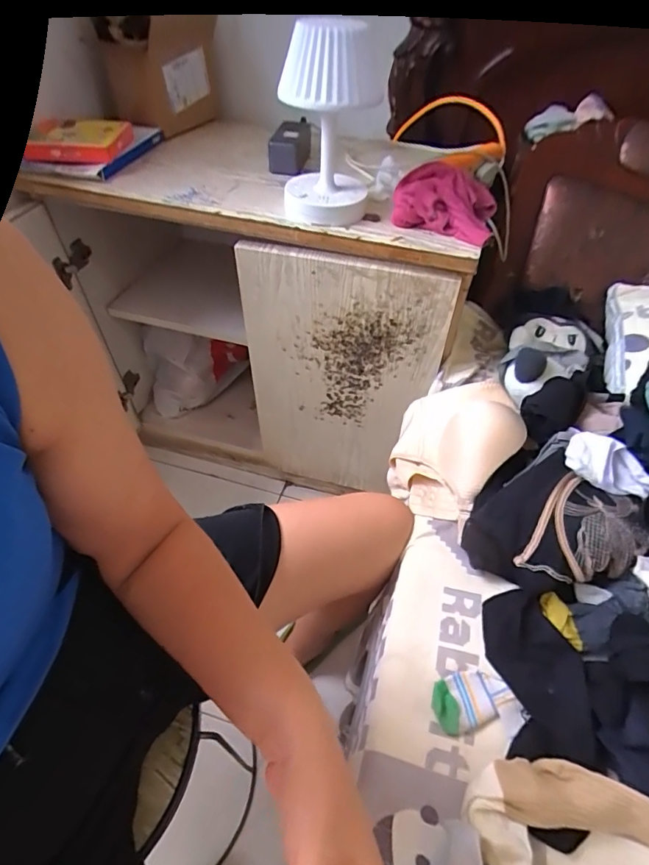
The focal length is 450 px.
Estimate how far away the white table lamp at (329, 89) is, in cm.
62.4
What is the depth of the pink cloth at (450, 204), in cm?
68.2
